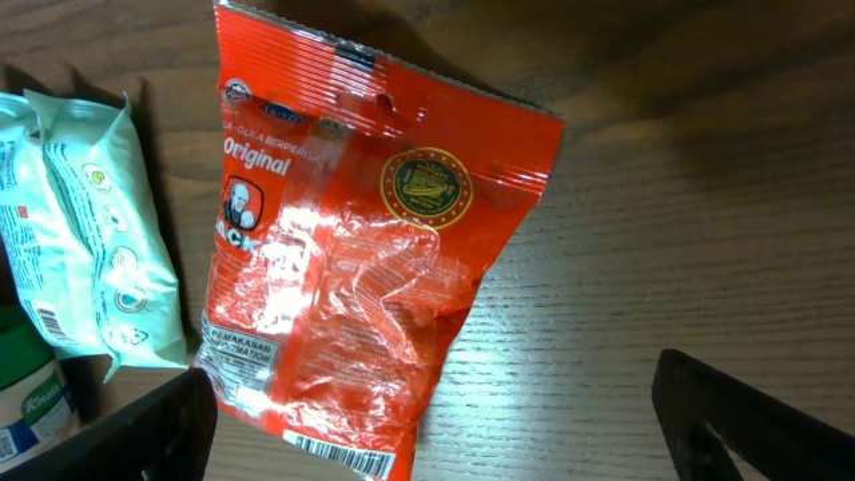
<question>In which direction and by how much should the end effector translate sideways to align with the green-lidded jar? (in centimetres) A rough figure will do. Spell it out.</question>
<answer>nineteen centimetres left</answer>
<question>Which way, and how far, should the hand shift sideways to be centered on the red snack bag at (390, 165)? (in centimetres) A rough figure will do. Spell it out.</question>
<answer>one centimetre left</answer>
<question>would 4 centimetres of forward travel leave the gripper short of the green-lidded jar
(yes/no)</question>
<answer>yes</answer>
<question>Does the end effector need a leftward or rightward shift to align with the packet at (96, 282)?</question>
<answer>left</answer>
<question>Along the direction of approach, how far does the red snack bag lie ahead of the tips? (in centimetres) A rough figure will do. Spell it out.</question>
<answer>six centimetres</answer>
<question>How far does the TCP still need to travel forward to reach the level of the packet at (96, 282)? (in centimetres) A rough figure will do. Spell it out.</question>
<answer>nine centimetres</answer>
